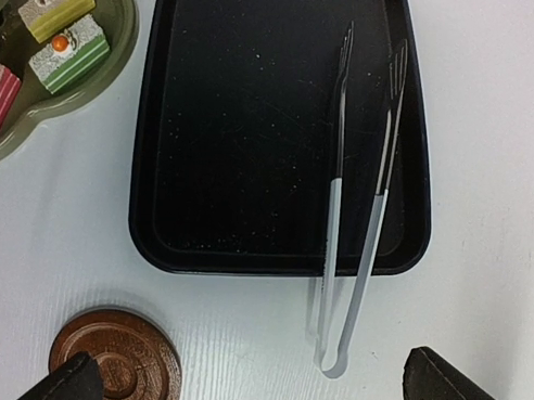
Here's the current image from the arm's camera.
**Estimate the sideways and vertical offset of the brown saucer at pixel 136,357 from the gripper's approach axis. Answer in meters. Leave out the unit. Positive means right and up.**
-0.090, -0.144

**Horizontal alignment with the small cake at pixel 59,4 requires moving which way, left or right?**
left

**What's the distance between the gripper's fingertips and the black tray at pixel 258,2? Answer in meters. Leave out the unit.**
0.328

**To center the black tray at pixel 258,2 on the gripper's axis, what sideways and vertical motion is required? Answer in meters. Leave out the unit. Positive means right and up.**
0.008, 0.101

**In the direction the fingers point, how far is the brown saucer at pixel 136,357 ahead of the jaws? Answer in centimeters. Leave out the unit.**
11.4

